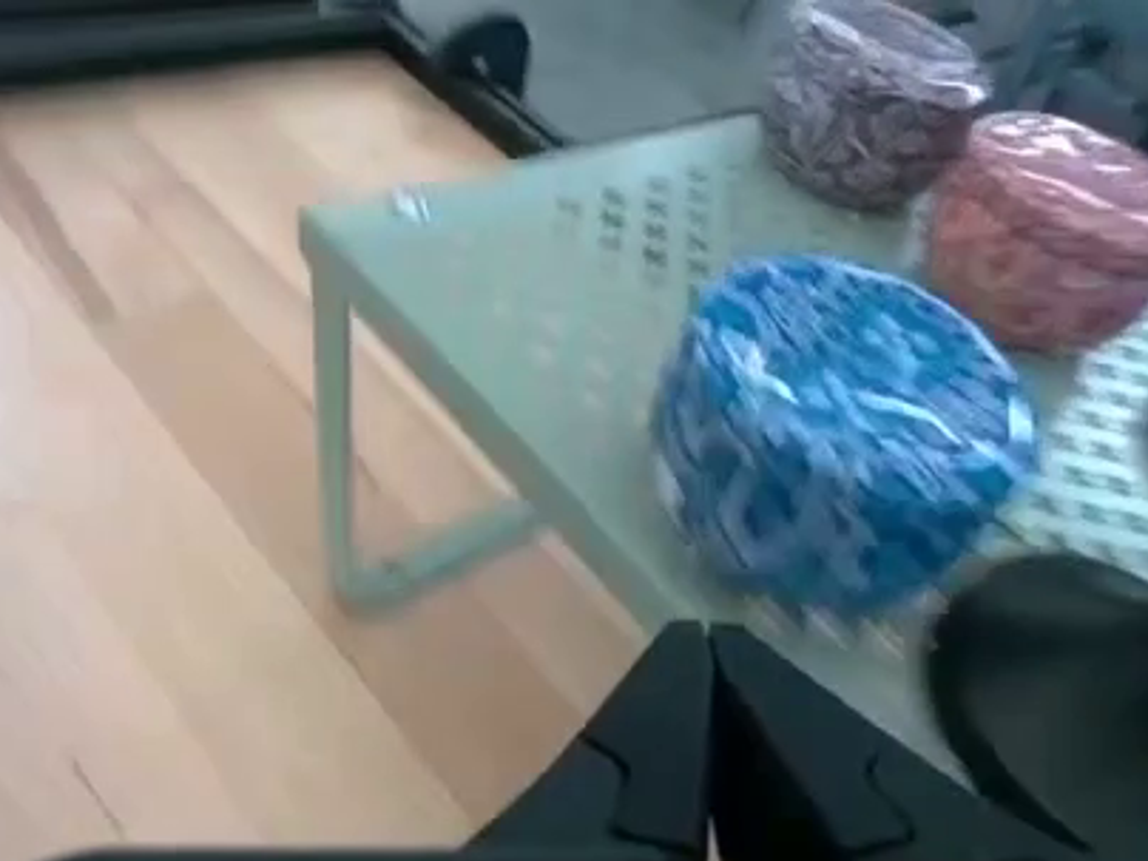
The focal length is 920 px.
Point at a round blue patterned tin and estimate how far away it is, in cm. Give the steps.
Pixel: (842, 421)
Edges: (688, 324), (967, 548)
Size in pixels = sqrt((967 - 688)**2 + (548 - 324)**2) = 358 px
Real size ~ 5.8 cm
Distance = focal length * real size / size in pixels = 920 * 5.8 / 358 = 14.9 cm
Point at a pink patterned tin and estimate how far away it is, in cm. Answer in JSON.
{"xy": [1069, 228], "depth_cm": 21.7}
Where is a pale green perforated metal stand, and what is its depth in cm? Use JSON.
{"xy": [521, 279], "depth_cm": 20.6}
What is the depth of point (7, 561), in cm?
27.8
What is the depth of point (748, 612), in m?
0.16
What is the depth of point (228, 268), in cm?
39.0
